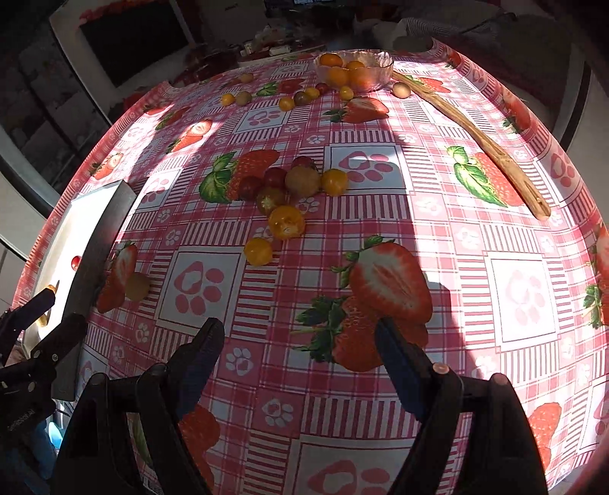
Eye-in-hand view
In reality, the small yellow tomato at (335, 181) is 2 cm wide.
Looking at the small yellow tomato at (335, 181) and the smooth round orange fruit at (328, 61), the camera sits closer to the small yellow tomato.
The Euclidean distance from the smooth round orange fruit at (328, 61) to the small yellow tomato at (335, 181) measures 26 cm.
